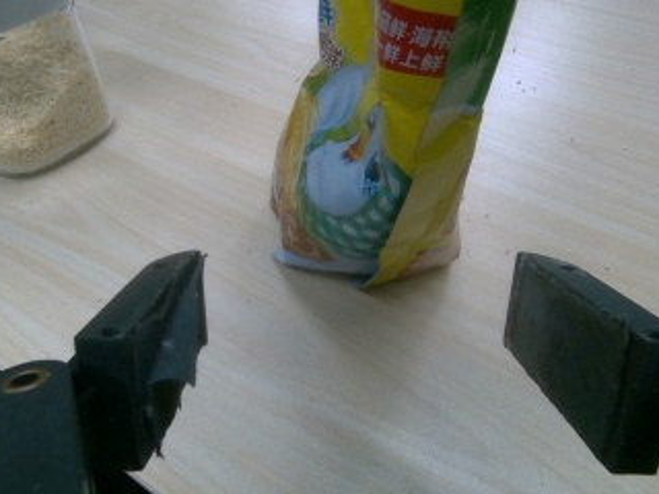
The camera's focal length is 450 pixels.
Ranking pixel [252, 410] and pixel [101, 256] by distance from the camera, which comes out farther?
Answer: pixel [101, 256]
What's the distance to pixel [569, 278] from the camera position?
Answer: 8.5 cm
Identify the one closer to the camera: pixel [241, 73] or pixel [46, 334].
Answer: pixel [46, 334]
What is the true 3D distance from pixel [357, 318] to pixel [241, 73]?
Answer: 19.9 cm
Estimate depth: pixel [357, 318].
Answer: 17.0 cm
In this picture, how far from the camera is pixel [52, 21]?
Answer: 18.8 cm
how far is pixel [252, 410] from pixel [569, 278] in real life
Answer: 10.4 cm
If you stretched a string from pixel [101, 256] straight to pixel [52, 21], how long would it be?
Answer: 10.4 cm
